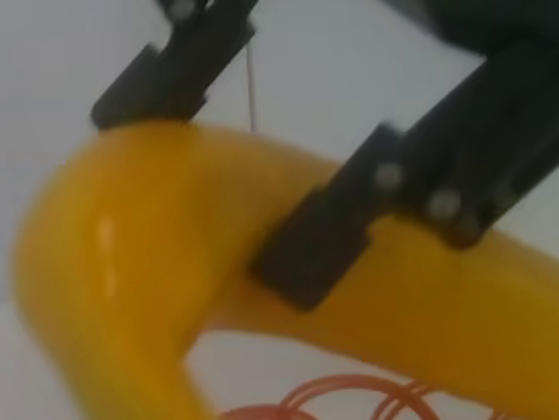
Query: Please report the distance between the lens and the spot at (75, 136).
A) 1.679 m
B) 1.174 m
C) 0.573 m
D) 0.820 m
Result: C
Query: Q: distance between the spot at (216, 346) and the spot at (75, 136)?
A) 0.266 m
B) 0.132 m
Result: B
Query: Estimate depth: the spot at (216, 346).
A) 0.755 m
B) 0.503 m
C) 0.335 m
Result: B
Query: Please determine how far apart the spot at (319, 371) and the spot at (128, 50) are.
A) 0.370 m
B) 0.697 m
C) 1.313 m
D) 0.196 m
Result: D
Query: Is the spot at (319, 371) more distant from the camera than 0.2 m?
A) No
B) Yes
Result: B
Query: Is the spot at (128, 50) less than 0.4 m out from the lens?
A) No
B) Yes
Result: A
